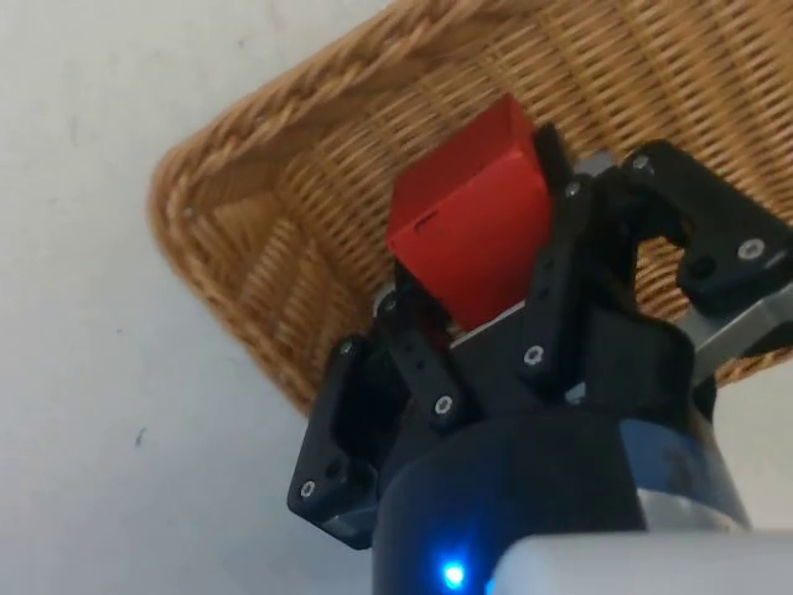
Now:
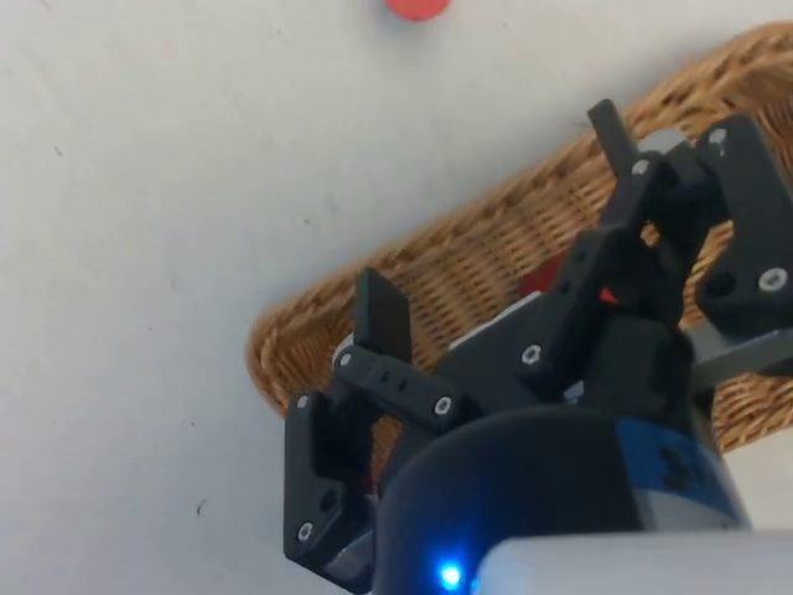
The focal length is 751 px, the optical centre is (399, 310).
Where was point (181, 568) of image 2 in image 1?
[127, 511]
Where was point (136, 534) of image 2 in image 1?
[69, 470]
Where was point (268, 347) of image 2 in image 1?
[176, 204]
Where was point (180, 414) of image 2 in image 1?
[102, 319]
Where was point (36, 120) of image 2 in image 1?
out of view
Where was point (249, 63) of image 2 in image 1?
out of view
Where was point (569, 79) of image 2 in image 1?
out of view
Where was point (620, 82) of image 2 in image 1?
out of view
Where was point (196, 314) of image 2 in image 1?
[106, 182]
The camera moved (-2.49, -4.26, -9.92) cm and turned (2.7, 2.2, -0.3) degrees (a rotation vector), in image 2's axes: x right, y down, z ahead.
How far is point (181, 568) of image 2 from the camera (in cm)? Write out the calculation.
In image 1: (127, 511)
Lens distortion: small
With the camera's turn undone = (127, 511) rotated by (-2.7, -2.2, 0.3) degrees = (89, 551)
Disparity in x = 89 - 181 = -92 px
Pixels from centre = 89 - 399 = -310 px
Depth = (focal length * move right - pixels from centre * move ahead) / disparity = (751 * (-2.49) - (-310) * (-9.92)) / (-92) = (-1869.99 - 3075.2) / (-92) = -4945.19 / (-92) = 53.8 cm
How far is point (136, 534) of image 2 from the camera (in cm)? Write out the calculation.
In image 1: (69, 470)
Lens distortion: small
With the camera's turn undone = (69, 470) rotated by (-2.7, -2.2, 0.3) degrees = (29, 509)
Disparity in x = 29 - 136 = -107 px
Pixels from centre = 29 - 399 = -370 px
Depth = (focal length * move right - pixels from centre * move ahead) / disparity = (751 * (-2.49) - (-370) * (-9.92)) / (-107) = (-1869.99 - 3670.4) / (-107) = -5540.39 / (-107) = 51.8 cm
